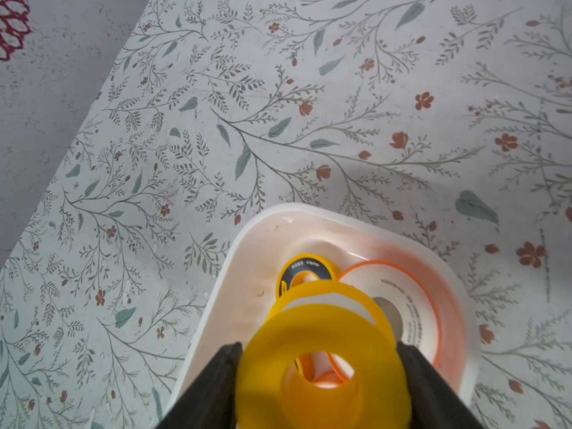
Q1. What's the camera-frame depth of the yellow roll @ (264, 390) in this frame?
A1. I'd estimate 84 mm.

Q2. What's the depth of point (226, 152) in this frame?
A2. I'd estimate 325 mm.

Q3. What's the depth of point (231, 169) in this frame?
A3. I'd estimate 315 mm.

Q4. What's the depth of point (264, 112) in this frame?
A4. I'd estimate 313 mm.

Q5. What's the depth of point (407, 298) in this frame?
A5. I'd estimate 155 mm.

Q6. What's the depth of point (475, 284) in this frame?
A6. I'd estimate 181 mm.

